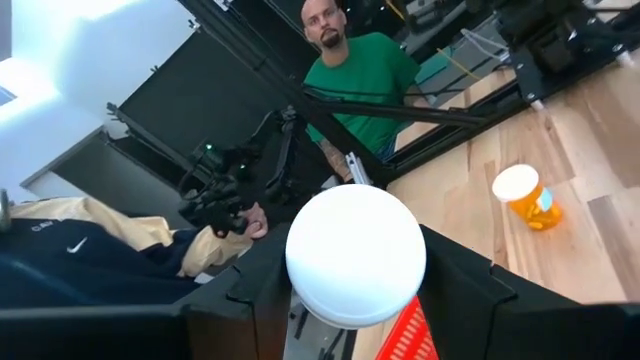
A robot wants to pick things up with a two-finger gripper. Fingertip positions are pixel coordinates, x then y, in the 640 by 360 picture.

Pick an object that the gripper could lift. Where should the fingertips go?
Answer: [[500, 215], [556, 180]]

